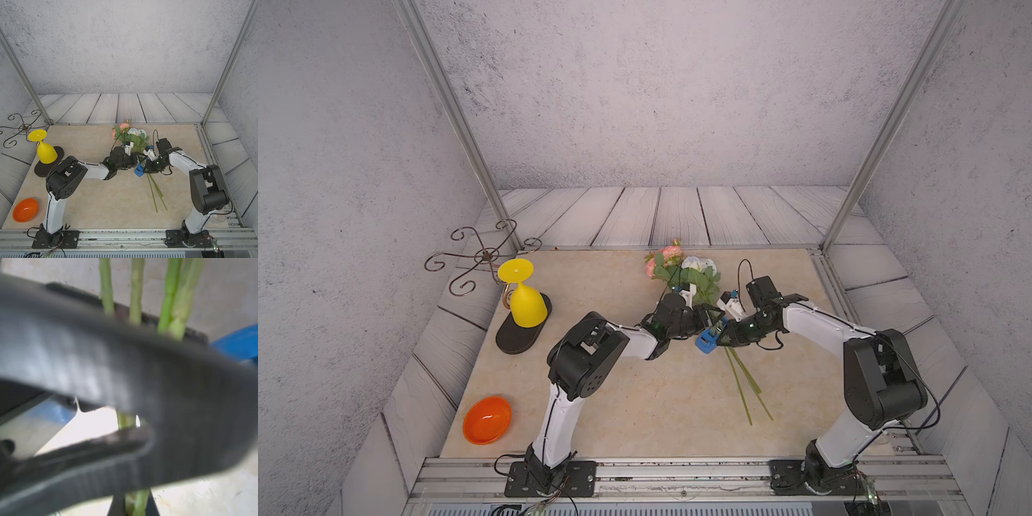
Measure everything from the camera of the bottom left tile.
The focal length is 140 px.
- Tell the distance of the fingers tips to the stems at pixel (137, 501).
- 2.8 cm
